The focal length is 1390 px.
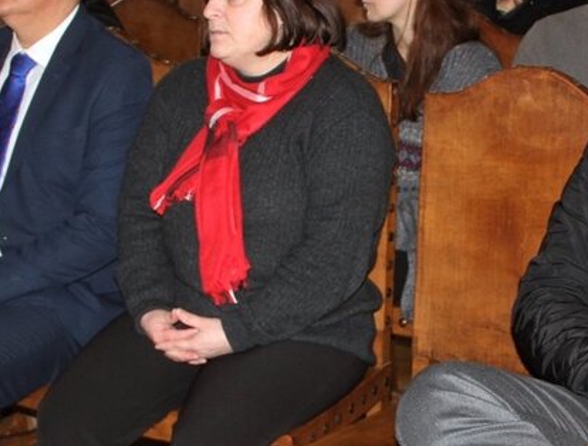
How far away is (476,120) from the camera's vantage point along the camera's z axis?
8.10ft

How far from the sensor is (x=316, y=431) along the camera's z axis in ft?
8.08

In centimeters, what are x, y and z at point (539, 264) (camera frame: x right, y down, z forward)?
(39, 7, 220)

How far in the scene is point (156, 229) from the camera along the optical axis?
2645 mm

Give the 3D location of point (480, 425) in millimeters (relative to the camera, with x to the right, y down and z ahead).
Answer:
(259, 280, 1911)

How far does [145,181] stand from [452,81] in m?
0.74

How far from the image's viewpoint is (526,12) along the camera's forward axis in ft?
12.5

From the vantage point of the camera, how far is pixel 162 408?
8.31ft

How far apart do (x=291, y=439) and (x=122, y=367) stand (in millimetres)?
354

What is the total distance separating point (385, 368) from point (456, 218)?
371 millimetres

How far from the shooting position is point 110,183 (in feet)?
9.11

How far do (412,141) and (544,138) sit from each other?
57 cm

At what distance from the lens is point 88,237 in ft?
9.00

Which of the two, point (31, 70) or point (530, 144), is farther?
point (31, 70)

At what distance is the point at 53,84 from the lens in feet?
9.27

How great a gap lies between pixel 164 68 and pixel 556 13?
1.05m

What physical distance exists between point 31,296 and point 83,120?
362mm

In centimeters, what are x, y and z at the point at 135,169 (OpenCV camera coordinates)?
(-30, -10, 268)

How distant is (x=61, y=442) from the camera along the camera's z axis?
2463 millimetres
